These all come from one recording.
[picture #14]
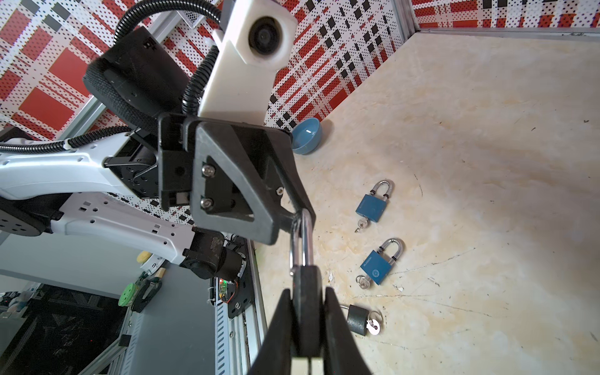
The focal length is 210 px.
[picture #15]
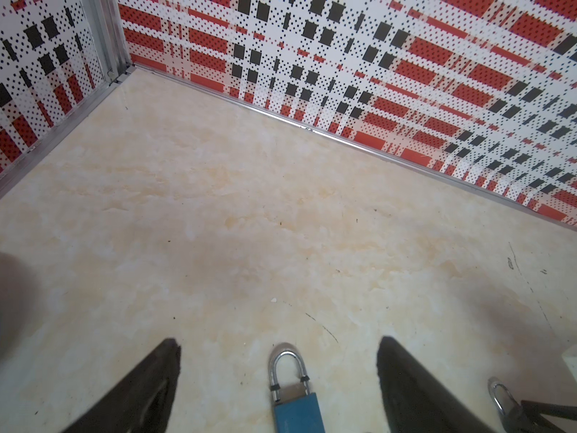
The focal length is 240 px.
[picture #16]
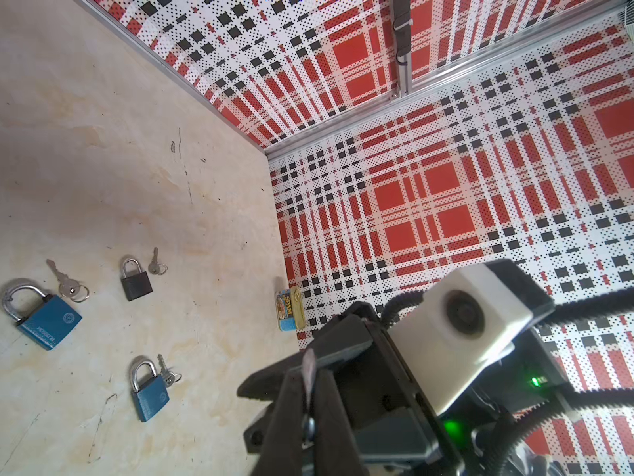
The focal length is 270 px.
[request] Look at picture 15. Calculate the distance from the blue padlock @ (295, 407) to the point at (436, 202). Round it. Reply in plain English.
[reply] The distance is about 42 cm.
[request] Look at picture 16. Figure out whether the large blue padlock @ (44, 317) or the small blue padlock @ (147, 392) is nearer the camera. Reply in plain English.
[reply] It's the large blue padlock.
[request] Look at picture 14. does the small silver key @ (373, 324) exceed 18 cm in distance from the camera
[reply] Yes.
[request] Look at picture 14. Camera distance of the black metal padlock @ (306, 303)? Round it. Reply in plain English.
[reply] The black metal padlock @ (306, 303) sits about 8 cm away.
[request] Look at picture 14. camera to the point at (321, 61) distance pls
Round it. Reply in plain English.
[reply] Approximately 65 cm.
